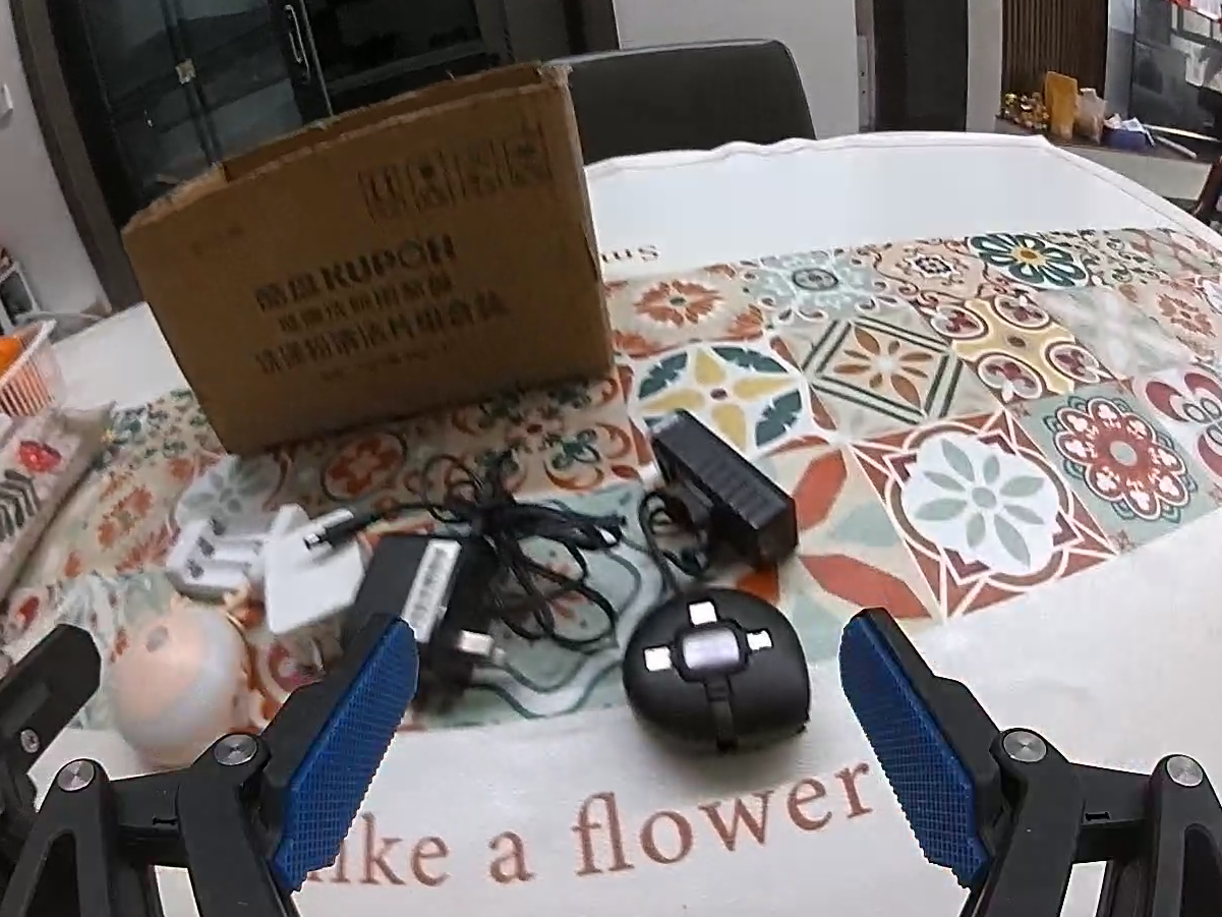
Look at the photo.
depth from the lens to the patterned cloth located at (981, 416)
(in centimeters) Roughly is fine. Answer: roughly 26 cm
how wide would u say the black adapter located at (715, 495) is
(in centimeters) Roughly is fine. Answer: roughly 3 cm
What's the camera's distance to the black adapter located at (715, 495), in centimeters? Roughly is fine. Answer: roughly 22 cm
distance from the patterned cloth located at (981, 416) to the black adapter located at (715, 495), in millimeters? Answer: roughly 147 mm
